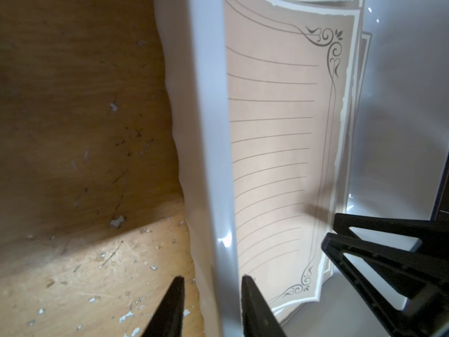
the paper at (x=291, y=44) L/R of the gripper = right
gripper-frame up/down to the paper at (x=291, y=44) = 0.103 m up
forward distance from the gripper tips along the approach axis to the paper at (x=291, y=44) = 0.086 m
